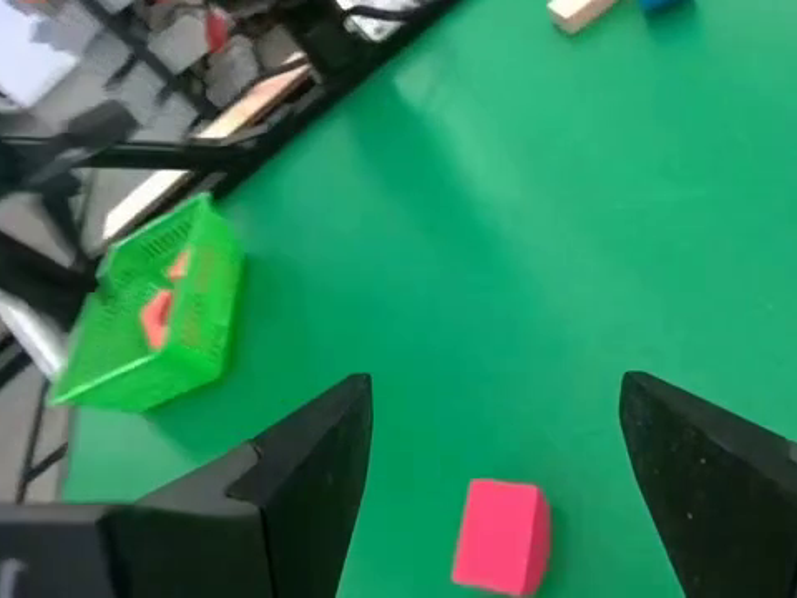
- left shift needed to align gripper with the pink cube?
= no
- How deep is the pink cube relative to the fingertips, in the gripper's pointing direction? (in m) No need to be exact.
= 0.06
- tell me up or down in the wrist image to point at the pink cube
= down
